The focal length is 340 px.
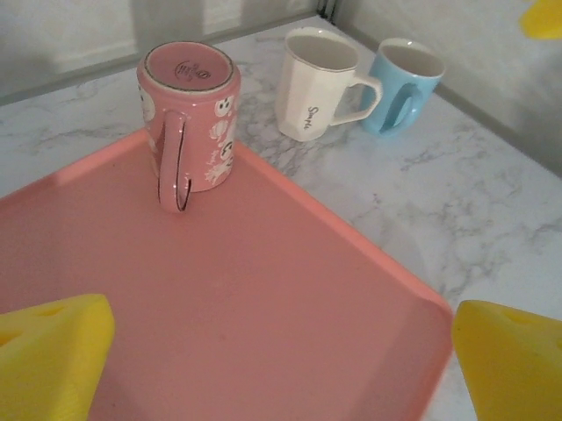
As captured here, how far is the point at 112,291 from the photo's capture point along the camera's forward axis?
283mm

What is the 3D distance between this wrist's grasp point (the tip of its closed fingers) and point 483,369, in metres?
0.050

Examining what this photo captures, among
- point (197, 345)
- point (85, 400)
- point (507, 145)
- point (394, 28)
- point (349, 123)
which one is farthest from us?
point (394, 28)

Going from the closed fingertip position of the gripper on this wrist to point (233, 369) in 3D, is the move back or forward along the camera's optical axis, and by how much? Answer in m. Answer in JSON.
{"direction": "forward", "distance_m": 0.170}

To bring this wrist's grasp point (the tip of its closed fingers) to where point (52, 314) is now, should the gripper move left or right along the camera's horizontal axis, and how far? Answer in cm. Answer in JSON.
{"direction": "left", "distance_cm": 5.4}

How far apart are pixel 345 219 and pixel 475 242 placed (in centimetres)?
15.5

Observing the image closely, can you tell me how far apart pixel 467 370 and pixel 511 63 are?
608mm

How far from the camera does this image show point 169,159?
28.5 centimetres

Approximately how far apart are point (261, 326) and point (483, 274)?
24.7 centimetres

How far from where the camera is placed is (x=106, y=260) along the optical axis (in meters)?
0.297

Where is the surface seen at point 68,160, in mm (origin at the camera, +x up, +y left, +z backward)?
(50, 219, -355)

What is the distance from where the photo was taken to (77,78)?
43.6 cm

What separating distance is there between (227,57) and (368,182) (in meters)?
0.215

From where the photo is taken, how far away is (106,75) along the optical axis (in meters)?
0.444

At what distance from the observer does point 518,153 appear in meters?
0.508

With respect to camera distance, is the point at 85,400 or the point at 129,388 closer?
the point at 85,400

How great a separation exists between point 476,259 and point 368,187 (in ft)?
0.465

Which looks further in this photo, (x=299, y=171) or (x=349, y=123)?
(x=349, y=123)

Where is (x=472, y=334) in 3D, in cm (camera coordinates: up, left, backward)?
(-3.2, -4.9, -8.6)

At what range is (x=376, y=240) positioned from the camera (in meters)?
0.366

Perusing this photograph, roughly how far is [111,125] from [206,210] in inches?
6.39

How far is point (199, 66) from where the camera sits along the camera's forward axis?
0.292 metres

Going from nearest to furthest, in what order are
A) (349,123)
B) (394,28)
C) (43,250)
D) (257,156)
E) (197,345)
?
(197,345) → (43,250) → (257,156) → (349,123) → (394,28)

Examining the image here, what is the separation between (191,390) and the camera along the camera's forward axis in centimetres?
25.1

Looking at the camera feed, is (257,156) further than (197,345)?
Yes

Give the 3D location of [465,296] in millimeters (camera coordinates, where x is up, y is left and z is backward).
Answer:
(-89, -188, -345)

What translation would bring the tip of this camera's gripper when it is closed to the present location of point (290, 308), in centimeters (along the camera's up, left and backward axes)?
(-5.8, -0.8, -20.7)
